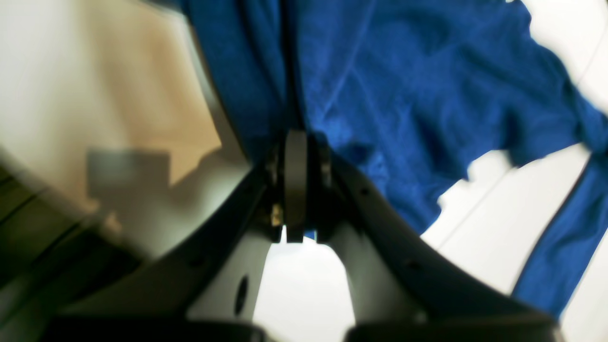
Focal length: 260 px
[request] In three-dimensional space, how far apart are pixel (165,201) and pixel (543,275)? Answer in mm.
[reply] 358
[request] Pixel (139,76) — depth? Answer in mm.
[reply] 148
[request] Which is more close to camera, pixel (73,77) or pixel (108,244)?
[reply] pixel (73,77)
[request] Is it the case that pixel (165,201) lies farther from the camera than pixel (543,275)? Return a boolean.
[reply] False
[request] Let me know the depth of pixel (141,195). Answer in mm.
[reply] 160
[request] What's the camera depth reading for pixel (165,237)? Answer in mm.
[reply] 167
